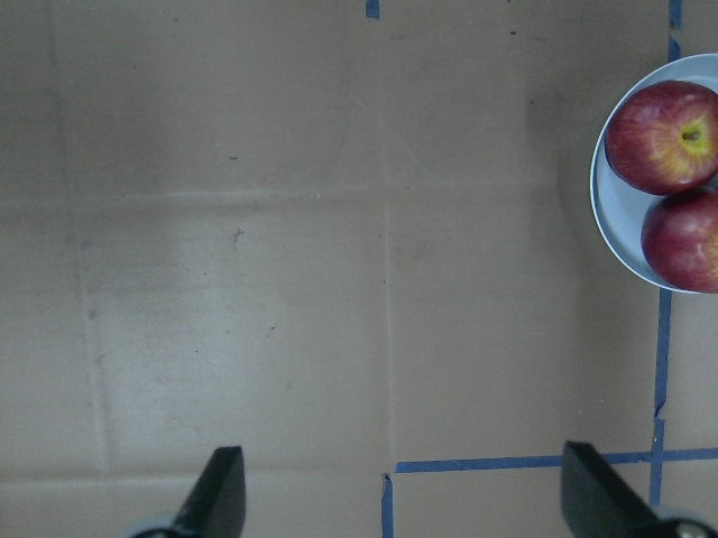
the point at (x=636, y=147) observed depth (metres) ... 0.356
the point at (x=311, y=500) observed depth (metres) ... 0.451
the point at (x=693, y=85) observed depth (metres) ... 0.352
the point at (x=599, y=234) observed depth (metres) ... 0.422
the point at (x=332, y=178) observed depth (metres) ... 0.414
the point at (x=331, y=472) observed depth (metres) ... 0.448
